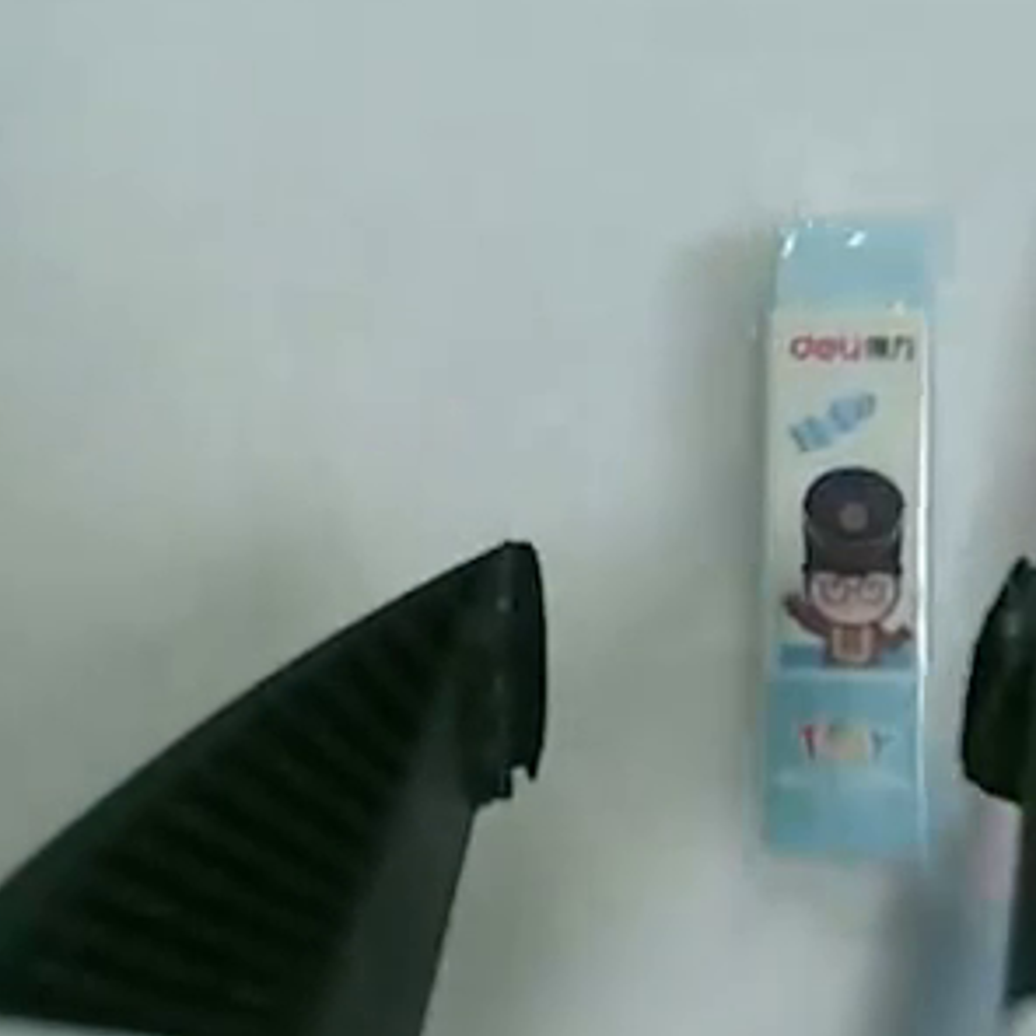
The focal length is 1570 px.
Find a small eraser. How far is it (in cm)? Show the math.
Location: (848, 323)
Opposite edges: (843, 855), (850, 222)
Size in the image = √((850 - 843)² + (855 - 222)²) = 633 px
Actual size ≈ 6.4 cm
Depth = focal length · actual size / size in the image = 1570 · 6.4 / 633 = 15.9 cm
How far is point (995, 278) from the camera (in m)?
0.167
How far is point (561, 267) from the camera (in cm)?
17.3
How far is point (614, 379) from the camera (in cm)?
17.2
